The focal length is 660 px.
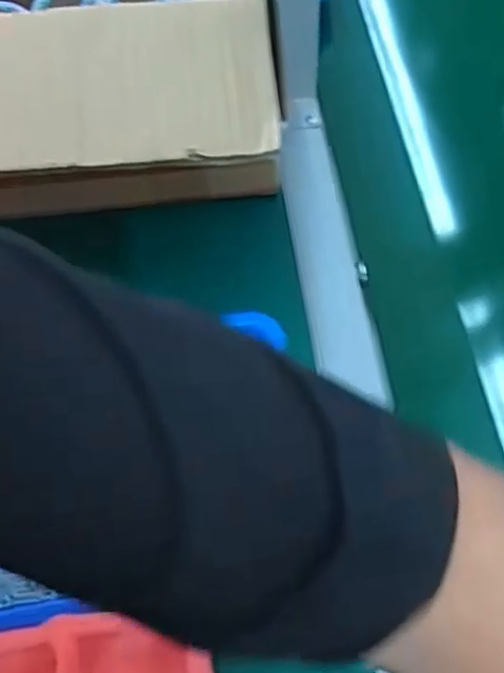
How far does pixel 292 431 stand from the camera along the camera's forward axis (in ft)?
0.529

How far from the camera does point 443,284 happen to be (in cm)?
118.6

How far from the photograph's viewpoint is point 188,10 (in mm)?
389

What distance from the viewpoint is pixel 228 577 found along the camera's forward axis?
0.494 feet

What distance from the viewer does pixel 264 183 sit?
51.5 cm

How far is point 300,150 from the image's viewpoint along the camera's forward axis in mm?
598

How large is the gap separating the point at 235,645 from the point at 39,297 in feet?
0.322

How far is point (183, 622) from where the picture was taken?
0.539 feet

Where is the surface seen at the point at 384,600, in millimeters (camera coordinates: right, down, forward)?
(32, 62, 153)

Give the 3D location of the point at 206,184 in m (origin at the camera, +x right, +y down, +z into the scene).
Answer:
(-0.032, -0.118, 0.521)

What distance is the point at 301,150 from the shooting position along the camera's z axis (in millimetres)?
598

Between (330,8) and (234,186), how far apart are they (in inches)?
9.83

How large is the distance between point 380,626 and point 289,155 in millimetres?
505

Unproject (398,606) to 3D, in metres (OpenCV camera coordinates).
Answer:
(0.035, 0.064, 0.153)

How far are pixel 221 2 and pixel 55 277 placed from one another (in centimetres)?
28.5

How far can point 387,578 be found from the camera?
151mm
